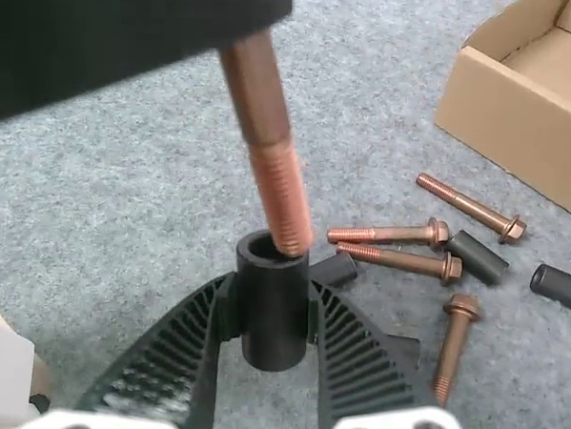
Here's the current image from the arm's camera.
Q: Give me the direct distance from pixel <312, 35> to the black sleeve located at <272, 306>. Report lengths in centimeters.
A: 33.3
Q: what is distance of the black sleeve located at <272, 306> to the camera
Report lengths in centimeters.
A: 11.6
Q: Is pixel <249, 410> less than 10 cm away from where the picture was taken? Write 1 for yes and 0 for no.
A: 0
